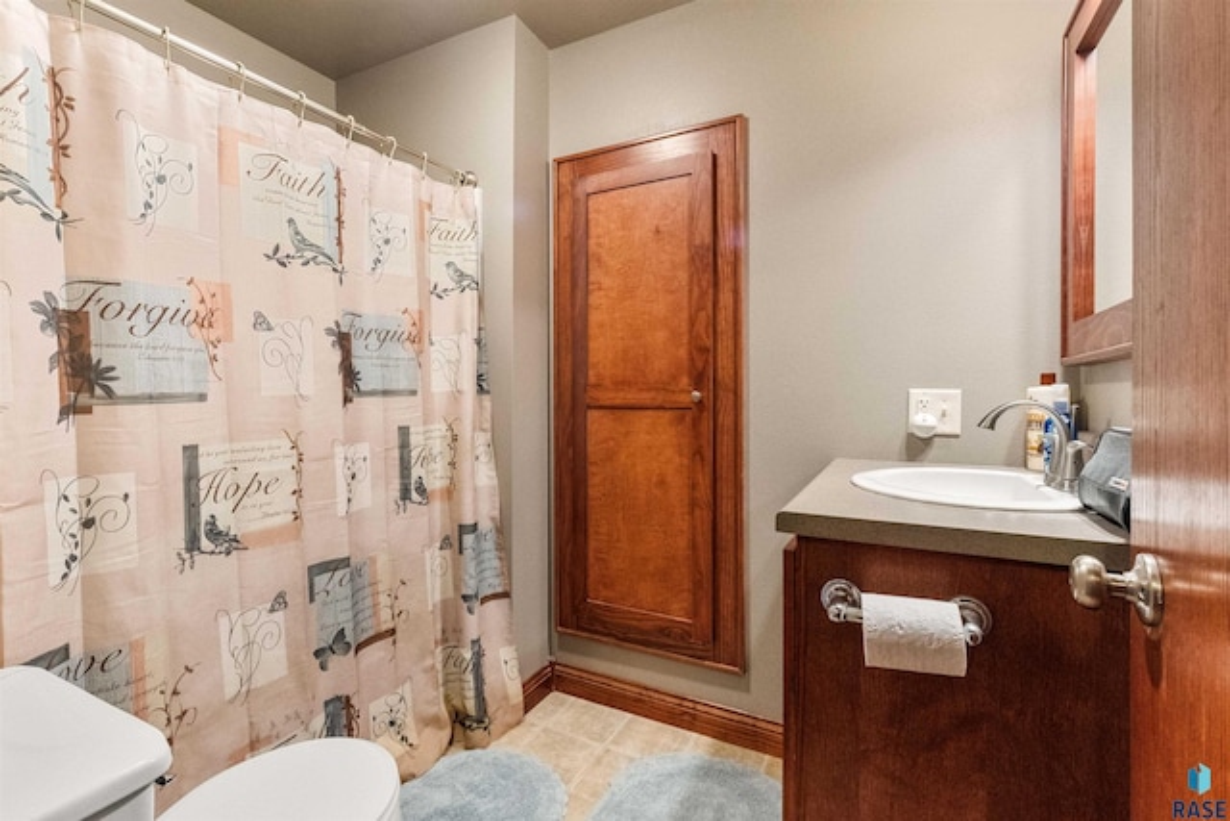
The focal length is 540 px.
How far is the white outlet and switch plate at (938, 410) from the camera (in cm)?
149.3
